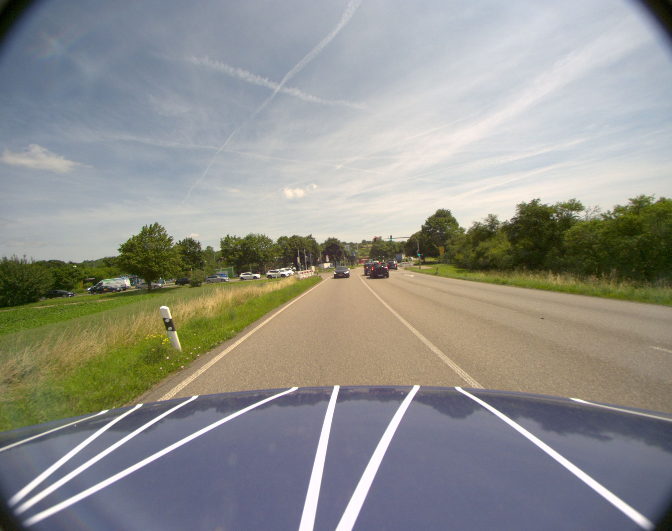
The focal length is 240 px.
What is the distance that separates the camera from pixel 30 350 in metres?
9.16

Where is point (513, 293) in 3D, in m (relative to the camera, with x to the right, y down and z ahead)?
(8.26, 1.18, 11.03)

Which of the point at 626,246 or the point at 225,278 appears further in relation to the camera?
the point at 225,278

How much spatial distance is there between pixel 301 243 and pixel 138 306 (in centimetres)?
5173

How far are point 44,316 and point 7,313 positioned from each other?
774 centimetres

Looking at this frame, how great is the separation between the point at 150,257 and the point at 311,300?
118ft

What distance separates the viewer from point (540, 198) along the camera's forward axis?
2320 centimetres

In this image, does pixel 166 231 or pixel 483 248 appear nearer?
pixel 483 248

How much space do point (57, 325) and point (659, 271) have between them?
125 ft

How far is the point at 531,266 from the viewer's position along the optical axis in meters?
23.5

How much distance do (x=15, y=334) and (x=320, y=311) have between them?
20.6 m

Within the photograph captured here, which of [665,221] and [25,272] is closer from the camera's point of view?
[665,221]

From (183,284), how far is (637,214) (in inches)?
2344

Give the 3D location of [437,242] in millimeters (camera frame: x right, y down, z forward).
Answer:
(26217, -6618, 61550)

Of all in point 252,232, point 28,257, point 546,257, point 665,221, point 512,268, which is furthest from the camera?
point 252,232

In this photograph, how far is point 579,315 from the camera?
21.3 feet

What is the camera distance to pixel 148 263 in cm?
3831

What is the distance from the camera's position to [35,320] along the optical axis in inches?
755

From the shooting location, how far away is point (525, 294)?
10.5 metres

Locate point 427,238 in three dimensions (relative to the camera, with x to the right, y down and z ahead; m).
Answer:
(23.77, -7.74, 61.93)

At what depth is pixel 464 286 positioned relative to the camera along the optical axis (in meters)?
14.8

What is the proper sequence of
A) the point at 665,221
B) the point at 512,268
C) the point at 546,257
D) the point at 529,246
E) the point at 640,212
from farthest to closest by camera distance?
the point at 512,268 > the point at 529,246 > the point at 546,257 > the point at 640,212 > the point at 665,221

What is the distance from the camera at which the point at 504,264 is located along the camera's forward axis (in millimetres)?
28816
